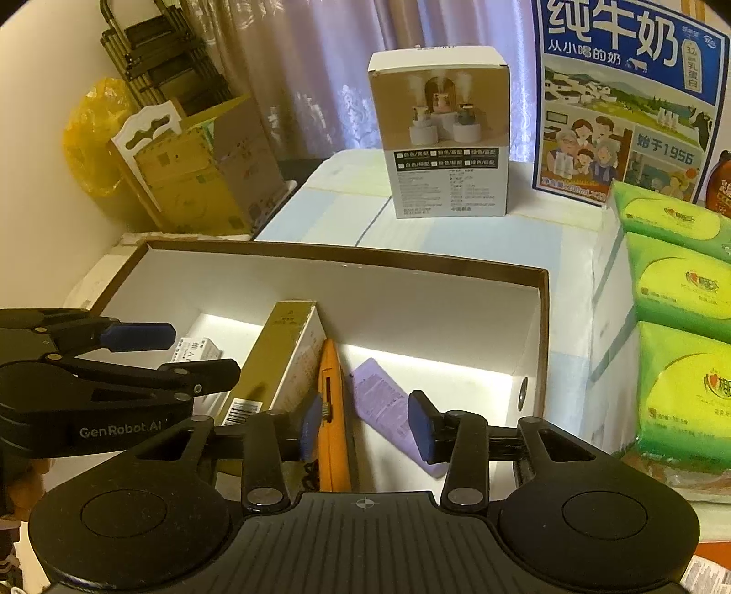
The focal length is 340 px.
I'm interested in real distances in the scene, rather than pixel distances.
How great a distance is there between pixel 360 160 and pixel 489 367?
40.1cm

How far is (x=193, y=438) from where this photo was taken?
0.074 m

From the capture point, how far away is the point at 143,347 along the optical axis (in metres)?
0.191

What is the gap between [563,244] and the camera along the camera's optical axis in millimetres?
325

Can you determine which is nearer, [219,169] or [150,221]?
[219,169]

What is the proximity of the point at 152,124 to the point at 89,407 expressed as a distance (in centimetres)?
138.8

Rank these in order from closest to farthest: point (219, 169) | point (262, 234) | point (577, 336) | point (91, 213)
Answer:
1. point (577, 336)
2. point (262, 234)
3. point (219, 169)
4. point (91, 213)

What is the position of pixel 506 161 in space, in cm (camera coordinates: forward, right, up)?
(31.1, 14.7, 16.1)

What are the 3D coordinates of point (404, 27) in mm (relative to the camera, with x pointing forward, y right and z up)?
(846, 132, 973)

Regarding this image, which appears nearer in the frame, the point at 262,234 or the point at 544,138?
the point at 544,138

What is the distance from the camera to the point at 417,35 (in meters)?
0.873

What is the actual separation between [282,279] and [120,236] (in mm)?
1512

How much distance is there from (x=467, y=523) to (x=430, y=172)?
1.146 feet

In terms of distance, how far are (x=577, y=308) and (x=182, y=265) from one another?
14.59 inches

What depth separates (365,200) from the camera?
434 millimetres

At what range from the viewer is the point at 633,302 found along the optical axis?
0.164m

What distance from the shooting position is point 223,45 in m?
1.160

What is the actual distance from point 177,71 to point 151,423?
70.21 inches

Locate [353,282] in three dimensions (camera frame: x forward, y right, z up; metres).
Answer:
(0.223, -0.008, 0.022)

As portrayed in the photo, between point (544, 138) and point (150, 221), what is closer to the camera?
point (544, 138)

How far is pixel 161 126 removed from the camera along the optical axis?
1011 mm

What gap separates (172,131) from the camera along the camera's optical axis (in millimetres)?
1047

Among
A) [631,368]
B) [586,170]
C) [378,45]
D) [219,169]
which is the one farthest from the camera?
[378,45]
